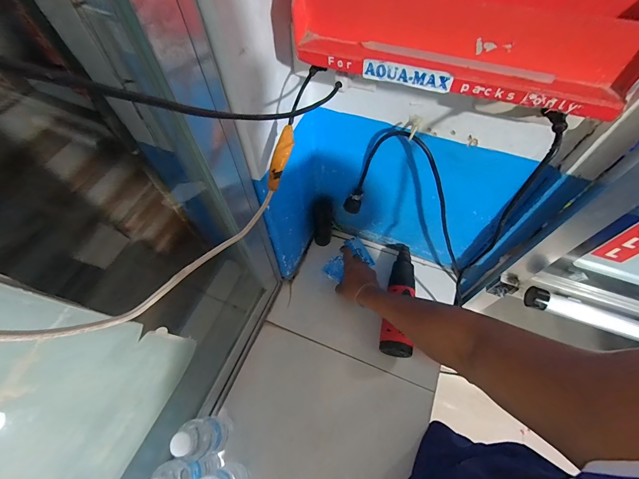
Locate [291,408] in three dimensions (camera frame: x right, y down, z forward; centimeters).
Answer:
(-6.1, 36.9, 65.5)

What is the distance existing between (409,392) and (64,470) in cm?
57.6

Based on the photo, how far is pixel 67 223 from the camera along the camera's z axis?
1.624ft

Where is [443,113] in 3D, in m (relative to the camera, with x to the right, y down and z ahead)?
(0.187, -0.190, 0.452)

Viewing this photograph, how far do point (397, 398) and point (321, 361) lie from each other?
0.183 metres

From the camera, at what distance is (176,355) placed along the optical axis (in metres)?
0.434

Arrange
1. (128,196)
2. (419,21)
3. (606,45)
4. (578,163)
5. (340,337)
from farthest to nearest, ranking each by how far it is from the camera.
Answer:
(340,337)
(128,196)
(578,163)
(419,21)
(606,45)

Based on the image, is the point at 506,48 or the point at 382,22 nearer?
the point at 506,48

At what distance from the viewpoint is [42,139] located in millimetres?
426

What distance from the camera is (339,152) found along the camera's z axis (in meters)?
0.603

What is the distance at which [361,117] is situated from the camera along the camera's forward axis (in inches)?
20.25

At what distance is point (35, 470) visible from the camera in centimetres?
27.9

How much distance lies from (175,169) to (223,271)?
30.7cm

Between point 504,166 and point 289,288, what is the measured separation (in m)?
0.528

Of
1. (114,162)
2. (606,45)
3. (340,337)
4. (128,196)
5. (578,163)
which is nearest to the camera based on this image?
(606,45)

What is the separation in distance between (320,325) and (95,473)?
1.494 feet

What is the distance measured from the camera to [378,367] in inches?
26.51

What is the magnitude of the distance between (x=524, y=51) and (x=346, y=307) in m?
0.565

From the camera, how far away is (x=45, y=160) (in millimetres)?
437

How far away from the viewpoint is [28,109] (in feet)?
1.322

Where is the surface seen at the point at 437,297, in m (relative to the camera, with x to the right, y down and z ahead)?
(0.294, 0.144, 0.747)

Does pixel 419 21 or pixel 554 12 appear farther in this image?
pixel 419 21

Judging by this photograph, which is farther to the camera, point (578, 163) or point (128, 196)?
point (128, 196)
